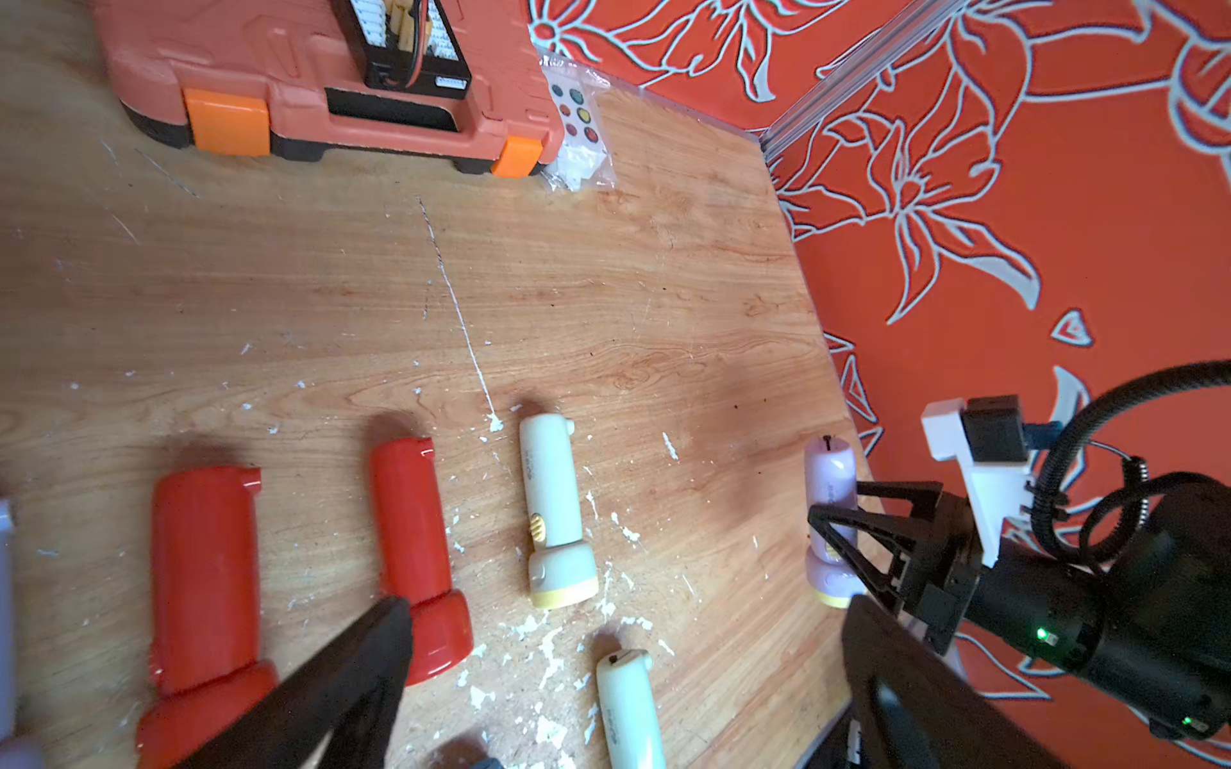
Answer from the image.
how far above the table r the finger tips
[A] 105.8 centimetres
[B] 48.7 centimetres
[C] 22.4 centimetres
C

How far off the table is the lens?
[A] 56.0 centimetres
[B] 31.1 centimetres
B

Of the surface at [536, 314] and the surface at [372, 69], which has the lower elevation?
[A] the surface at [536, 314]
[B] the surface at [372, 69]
A

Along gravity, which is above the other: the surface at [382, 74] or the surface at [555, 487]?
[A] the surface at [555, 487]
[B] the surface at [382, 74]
B

